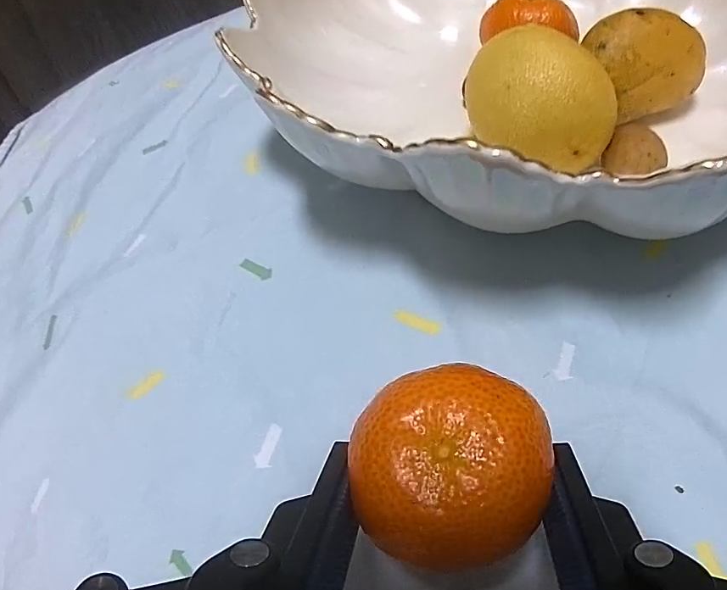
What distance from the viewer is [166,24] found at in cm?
45.7

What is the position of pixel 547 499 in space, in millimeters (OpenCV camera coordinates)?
(36, 41, 94)

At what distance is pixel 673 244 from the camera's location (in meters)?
0.166

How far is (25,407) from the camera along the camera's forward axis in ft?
0.583

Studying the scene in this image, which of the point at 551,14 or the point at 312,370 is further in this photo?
the point at 551,14

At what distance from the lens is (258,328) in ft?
0.590

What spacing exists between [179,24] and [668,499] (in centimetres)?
55.4

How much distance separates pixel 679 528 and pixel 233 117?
26.4 centimetres

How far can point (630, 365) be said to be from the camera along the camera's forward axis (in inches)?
5.72

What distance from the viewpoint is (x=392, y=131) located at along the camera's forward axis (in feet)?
0.703

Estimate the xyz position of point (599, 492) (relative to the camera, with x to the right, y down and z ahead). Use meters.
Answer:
(0.064, 0.055, 0.126)

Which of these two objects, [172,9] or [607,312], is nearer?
[607,312]

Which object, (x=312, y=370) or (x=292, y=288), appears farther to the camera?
(x=292, y=288)

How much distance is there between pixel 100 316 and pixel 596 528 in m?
0.194

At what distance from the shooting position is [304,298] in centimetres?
18.4

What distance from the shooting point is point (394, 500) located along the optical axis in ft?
0.298

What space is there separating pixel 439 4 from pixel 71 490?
29.9 cm

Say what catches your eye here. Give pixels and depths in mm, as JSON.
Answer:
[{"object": "orange tangerine", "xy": [450, 464], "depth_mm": 91}, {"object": "small tangerine", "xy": [529, 13], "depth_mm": 203}, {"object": "small brown fruit", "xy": [637, 147], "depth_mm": 160}, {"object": "yellow citrus", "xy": [539, 98], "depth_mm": 153}, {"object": "mango", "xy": [641, 63], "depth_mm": 173}]
